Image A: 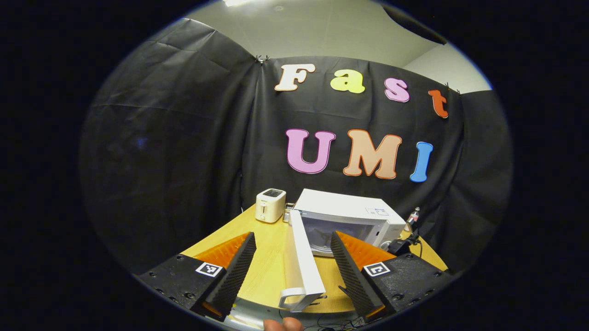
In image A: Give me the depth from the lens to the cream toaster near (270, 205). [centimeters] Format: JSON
{"answer_cm": 67.8}
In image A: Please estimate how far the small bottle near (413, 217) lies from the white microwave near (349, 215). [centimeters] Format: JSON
{"answer_cm": 57.8}
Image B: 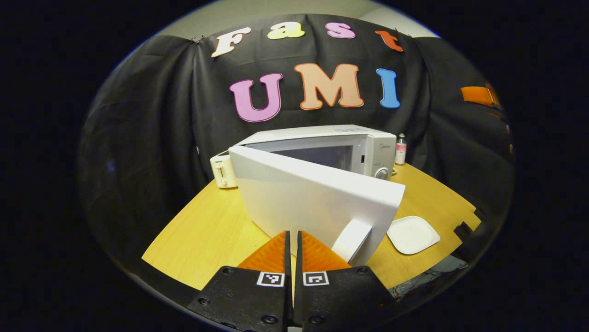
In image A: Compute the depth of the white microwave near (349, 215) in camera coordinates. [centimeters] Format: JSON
{"answer_cm": 42.3}
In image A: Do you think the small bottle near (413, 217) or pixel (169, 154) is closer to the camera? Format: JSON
{"answer": "pixel (169, 154)"}
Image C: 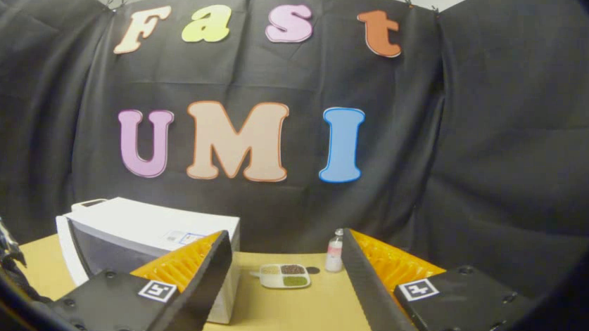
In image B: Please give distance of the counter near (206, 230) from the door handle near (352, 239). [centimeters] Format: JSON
{"answer_cm": 41.1}
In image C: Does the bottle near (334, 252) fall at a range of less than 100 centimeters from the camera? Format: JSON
{"answer": true}
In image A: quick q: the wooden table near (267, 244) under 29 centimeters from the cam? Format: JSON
{"answer": false}
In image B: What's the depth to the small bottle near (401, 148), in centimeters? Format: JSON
{"answer_cm": 60.3}
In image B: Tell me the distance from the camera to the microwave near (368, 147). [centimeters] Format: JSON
{"answer_cm": 32.1}
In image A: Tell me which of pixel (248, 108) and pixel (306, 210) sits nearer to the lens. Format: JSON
{"answer": "pixel (306, 210)"}
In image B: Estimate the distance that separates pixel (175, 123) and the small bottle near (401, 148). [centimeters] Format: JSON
{"answer_cm": 123.6}
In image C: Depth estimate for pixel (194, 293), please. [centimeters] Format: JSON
{"answer_cm": 7.7}
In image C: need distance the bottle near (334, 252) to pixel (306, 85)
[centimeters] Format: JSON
{"answer_cm": 67.3}
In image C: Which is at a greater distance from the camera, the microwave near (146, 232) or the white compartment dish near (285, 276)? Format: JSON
{"answer": "white compartment dish"}
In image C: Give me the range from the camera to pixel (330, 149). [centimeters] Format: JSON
{"answer_cm": 80.3}
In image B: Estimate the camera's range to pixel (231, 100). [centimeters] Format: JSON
{"answer_cm": 71.3}
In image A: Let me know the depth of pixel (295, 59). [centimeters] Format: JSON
{"answer_cm": 91.3}
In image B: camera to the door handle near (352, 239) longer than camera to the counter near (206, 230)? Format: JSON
{"answer": false}
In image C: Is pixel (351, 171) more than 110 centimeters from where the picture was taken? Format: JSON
{"answer": false}
